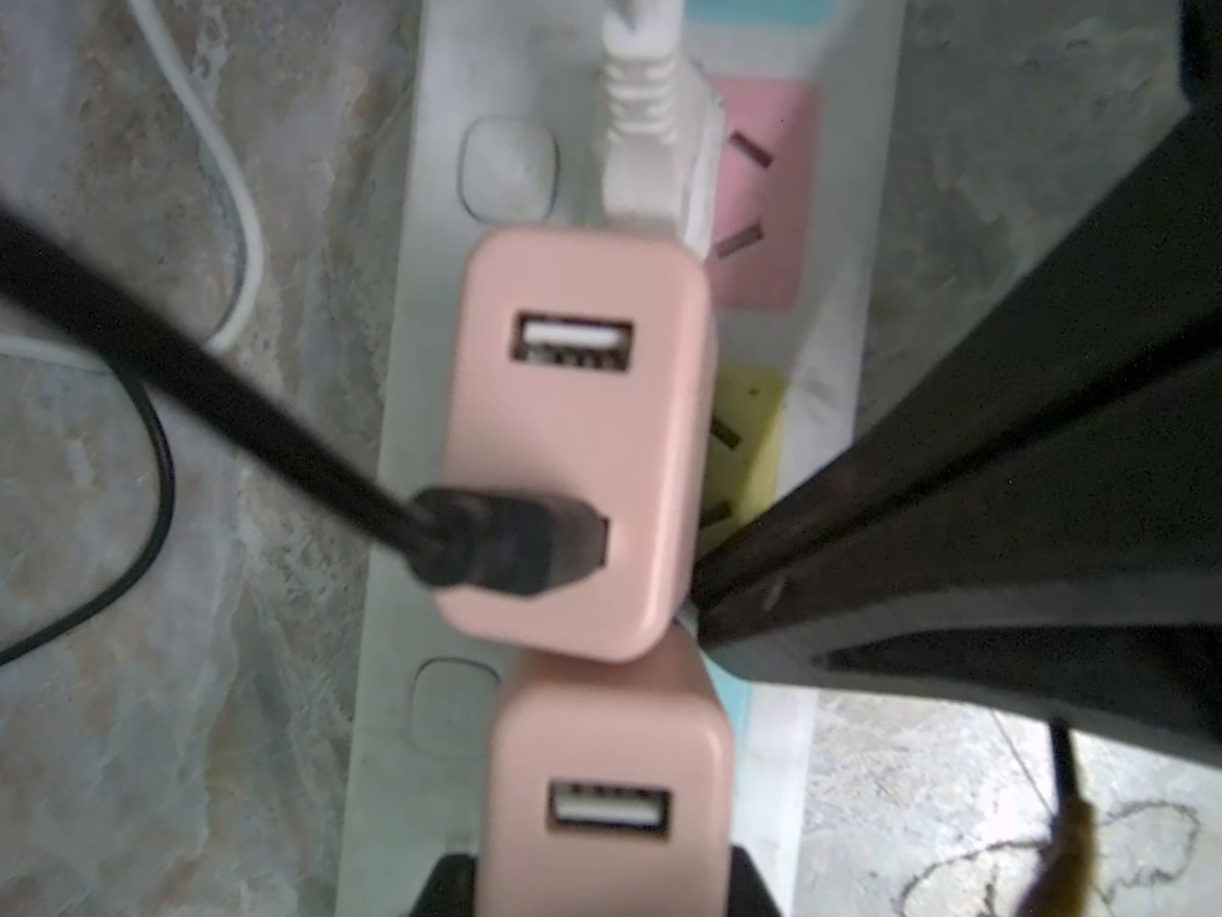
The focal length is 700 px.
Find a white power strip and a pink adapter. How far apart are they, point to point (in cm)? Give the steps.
White power strip: at (794, 41), depth ≈ 10.3 cm
Pink adapter: at (613, 742), depth ≈ 6.7 cm
Difference in the image plane ≈ 8.8 cm
Depth difference = 10.3 − 6.7 = 3.6 cm
Total distance = √(difference in the image plane² + depth difference²) = √(8.8² + 3.6²) = 9.5 cm
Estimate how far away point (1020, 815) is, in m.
0.139
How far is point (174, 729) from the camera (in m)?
0.153
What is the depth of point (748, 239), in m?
0.105
